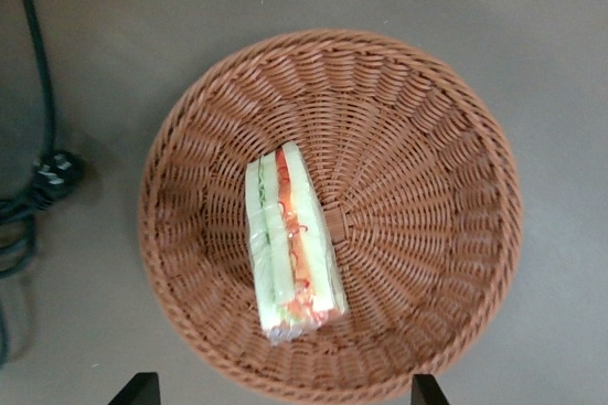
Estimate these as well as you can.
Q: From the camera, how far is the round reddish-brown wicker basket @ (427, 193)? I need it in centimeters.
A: Depth: 35.5 centimeters.
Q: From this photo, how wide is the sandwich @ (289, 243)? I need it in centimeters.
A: roughly 5.6 centimeters
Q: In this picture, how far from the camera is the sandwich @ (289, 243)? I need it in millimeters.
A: About 284 millimeters.
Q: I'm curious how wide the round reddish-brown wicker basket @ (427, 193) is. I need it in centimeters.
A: It measures about 28.7 centimeters.
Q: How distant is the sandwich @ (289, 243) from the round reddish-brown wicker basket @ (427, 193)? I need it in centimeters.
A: About 13.7 centimeters, straight-line.
